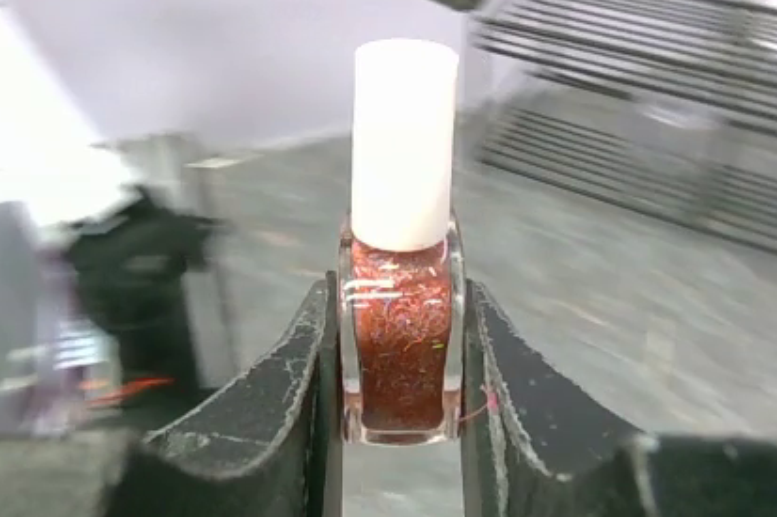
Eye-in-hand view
(1) Give an estimate of the overall length of the bottle @ (403, 282).
A: 6.7 cm B: 9.5 cm C: 13.6 cm D: 19.3 cm
Solution: A: 6.7 cm
(2) Jaw opening for the bottle @ (403, 282)? Give it in centimetres.
Solution: 1.9 cm
(3) Give your best guess for how wide the white cap is. Give it in centimetres.
Solution: 1.5 cm
(4) Report the longest visible dimension of the white cap.
A: 0.8 cm B: 3.2 cm C: 1.6 cm D: 6.3 cm
Solution: B: 3.2 cm
(5) Now find how far the bottle @ (403, 282) is from the white cap @ (403, 136). Give it in centimetres.
Solution: 2.3 cm
